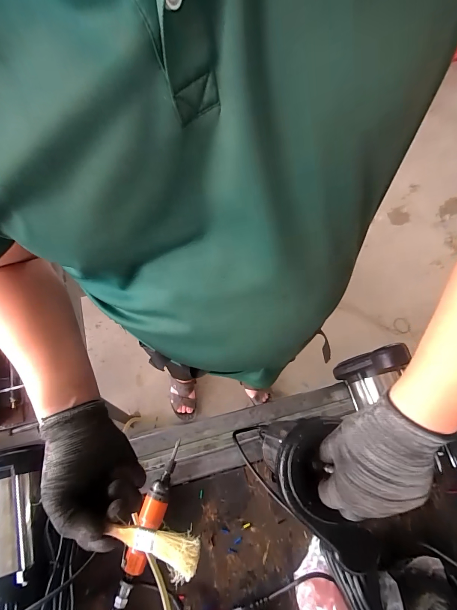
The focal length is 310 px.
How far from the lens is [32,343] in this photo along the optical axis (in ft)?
1.098

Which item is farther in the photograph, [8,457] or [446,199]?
[446,199]

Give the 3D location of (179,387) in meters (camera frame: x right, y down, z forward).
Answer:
(-0.220, 0.369, 1.297)

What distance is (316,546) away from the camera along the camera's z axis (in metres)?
0.491

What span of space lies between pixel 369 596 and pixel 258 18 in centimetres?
63.6

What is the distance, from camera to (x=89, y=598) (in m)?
0.441

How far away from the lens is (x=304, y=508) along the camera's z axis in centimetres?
33.0

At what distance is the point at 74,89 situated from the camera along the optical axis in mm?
162

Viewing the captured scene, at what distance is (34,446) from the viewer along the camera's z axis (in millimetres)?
464

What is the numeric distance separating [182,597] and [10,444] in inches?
45.63

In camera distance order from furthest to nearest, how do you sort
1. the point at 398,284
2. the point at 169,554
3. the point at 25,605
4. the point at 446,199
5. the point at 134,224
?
the point at 446,199 > the point at 398,284 > the point at 25,605 > the point at 169,554 > the point at 134,224

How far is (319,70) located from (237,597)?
2.205 ft

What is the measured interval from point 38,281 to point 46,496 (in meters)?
0.259

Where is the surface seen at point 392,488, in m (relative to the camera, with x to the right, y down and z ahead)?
(0.152, 0.173, 0.280)

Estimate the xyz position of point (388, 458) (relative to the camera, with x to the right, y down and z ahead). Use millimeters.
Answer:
(147, 145, 280)

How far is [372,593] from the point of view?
0.415 metres

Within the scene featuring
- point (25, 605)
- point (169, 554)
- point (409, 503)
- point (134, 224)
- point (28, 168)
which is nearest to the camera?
point (28, 168)

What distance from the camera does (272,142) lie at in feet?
0.657

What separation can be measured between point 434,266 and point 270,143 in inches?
70.86

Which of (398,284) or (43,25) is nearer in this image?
(43,25)

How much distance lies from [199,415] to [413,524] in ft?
2.901

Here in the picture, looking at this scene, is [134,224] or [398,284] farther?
[398,284]

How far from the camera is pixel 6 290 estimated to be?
0.354m
